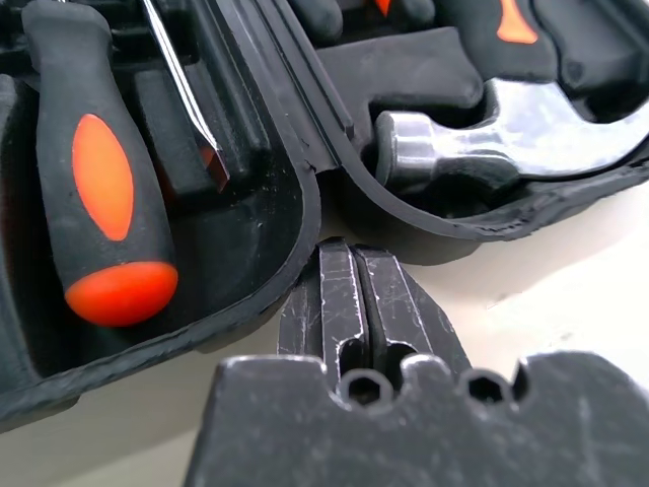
depth to point (619, 464) = 4 centimeters
depth to point (345, 198) = 11 centimeters
depth to point (303, 299) = 8 centimeters
depth to point (420, 138) = 12 centimeters
depth to point (330, 286) = 7 centimeters
depth to point (325, 148) = 11 centimeters
depth to point (346, 77) = 12 centimeters
d(point (346, 77), point (330, 286)) = 8 centimeters
